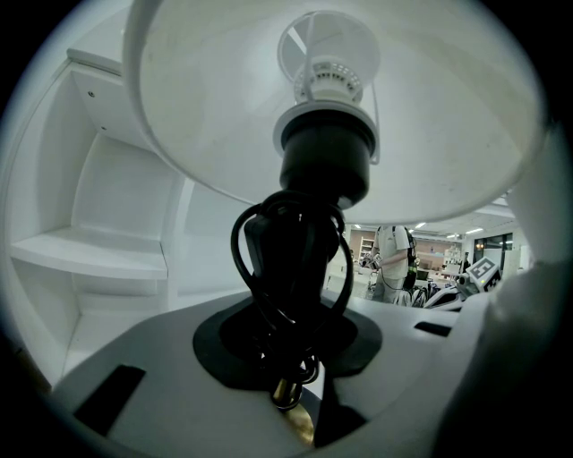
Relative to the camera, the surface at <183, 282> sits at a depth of 35 cm.
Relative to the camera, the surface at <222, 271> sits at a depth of 47 cm.
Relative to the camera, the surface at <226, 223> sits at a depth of 47 cm.
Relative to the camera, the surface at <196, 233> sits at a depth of 39 cm.
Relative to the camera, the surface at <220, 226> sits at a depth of 45 cm.
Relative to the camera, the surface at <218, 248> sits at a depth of 45 cm.
